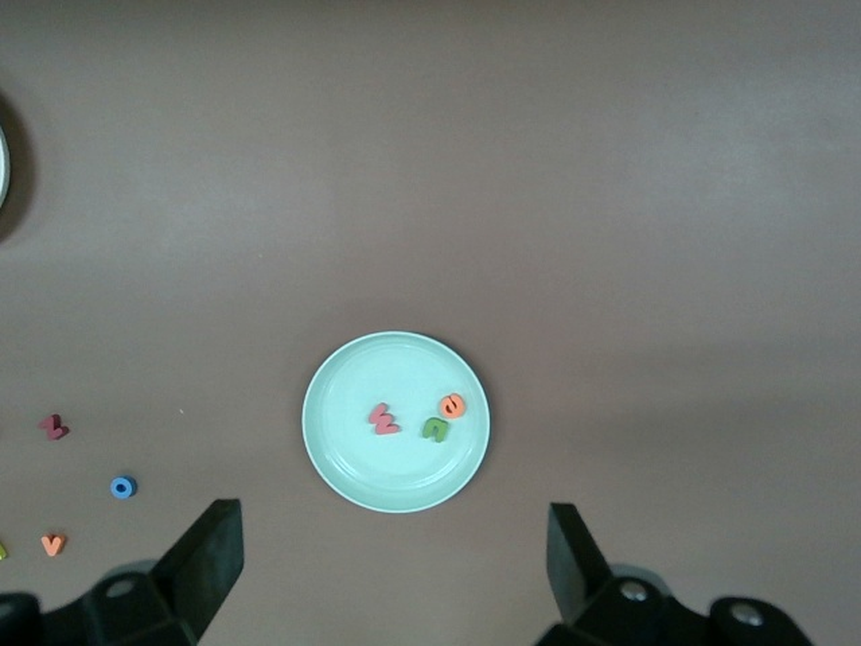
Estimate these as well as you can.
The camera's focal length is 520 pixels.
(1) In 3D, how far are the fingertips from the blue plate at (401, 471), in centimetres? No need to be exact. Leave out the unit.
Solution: 42
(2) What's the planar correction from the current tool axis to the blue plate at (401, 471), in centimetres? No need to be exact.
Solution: 2 left, 15 down
